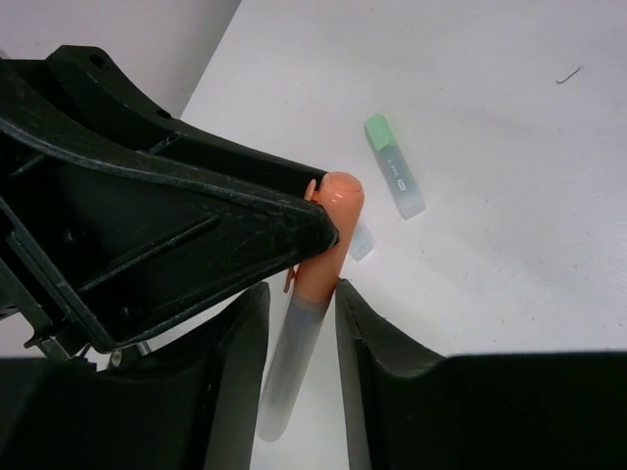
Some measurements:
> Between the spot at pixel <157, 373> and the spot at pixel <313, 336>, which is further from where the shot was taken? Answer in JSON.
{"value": "spot at pixel <313, 336>"}
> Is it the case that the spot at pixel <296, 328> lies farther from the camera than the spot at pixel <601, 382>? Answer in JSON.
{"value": true}
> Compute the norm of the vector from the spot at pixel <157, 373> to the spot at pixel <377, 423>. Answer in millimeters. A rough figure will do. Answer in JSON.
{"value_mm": 36}
